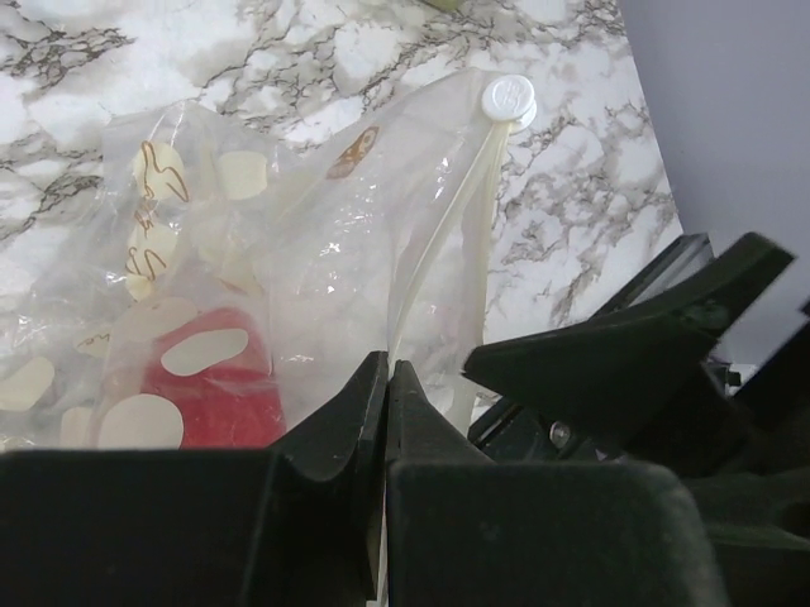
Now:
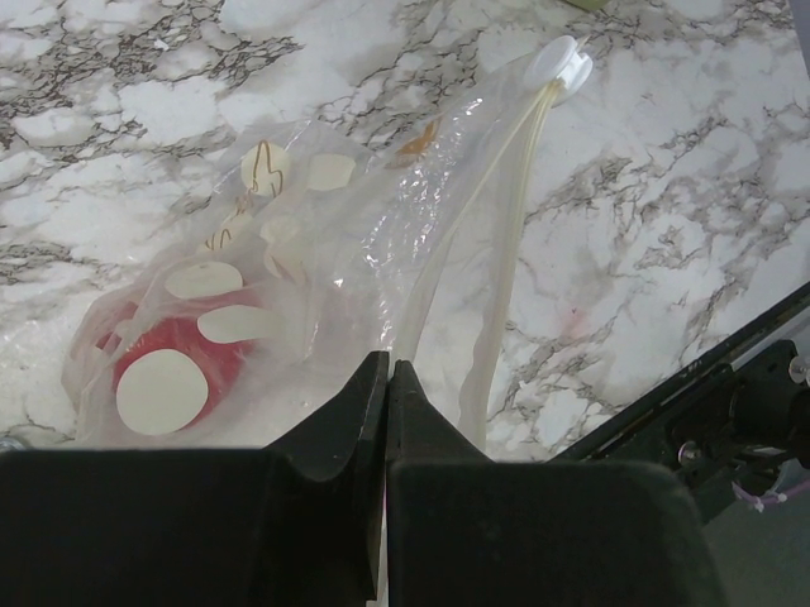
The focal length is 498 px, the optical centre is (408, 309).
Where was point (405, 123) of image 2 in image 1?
[261, 127]
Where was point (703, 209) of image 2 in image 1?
[559, 203]
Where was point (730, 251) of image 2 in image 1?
[585, 240]
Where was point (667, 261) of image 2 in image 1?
[531, 254]
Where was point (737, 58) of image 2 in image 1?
[580, 61]
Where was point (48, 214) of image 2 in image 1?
out of view
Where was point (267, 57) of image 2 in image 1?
[89, 52]
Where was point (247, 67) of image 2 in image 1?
[63, 63]
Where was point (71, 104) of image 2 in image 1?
out of view
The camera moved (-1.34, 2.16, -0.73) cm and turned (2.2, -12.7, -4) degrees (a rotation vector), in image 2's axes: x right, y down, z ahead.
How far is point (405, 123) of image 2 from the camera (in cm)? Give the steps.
In image 1: (261, 127)
Lens distortion: small
With the camera's turn undone = (261, 127) rotated by (-2.2, 12.7, 4) degrees = (388, 149)
Shift in y = 149 - 123 = 26 px
Pixels from centre = 149 - 309 = -160 px
Depth = (focal length × move down - pixels from centre × move ahead) / shift = (498 × 2.16 - (-160) × (-0.73)) / 26 = (1075.68 - 116.8) / 26 = 958.88 / 26 = 36.9 cm
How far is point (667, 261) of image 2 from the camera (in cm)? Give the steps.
In image 1: (531, 254)
Lens distortion: small
With the camera's turn undone = (531, 254) rotated by (-2.2, 12.7, 4) degrees = (660, 283)
Shift in y = 283 - 261 = 22 px
Pixels from centre = 283 - 309 = -26 px
Depth = (focal length × move down - pixels from centre × move ahead) / shift = (498 × 2.16 - (-26) × (-0.73)) / 22 = (1075.68 - 18.98) / 22 = 1056.7 / 22 = 48.0 cm
